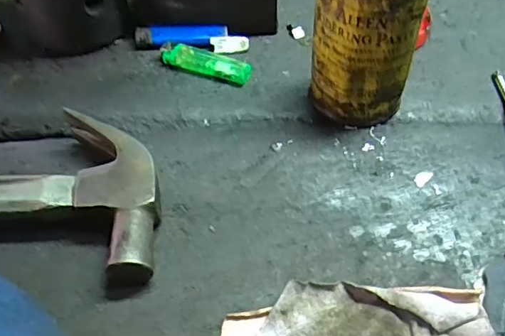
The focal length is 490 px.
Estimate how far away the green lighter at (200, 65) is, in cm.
41.6
